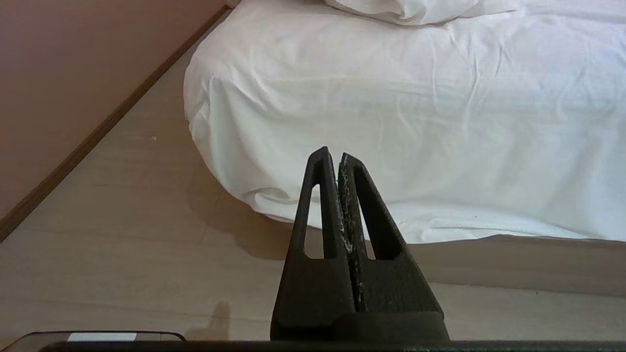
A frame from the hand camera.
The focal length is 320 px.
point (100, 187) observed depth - 1.019m.
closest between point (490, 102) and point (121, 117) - Point (490, 102).
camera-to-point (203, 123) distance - 0.472m.
